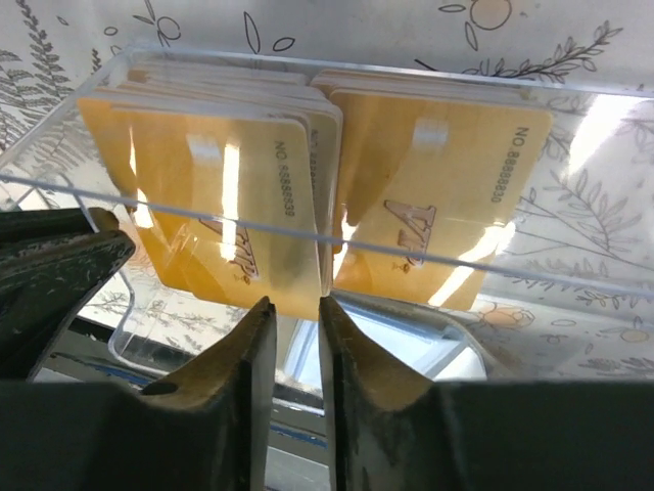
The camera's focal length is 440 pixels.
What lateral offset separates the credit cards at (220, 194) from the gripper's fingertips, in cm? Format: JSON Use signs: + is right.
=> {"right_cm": -2.2}
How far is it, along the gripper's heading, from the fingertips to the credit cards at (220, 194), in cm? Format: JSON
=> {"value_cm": 1.0}
